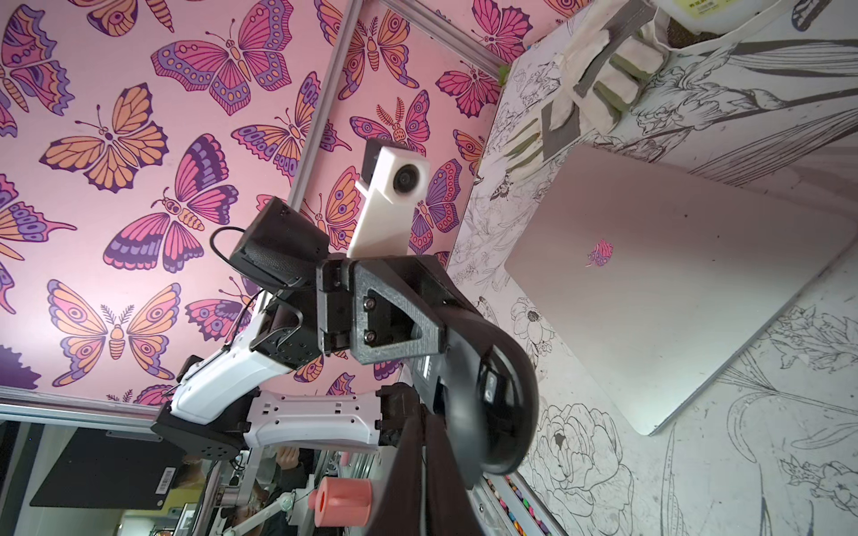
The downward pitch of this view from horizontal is 23°.
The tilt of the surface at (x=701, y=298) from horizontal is 2°.
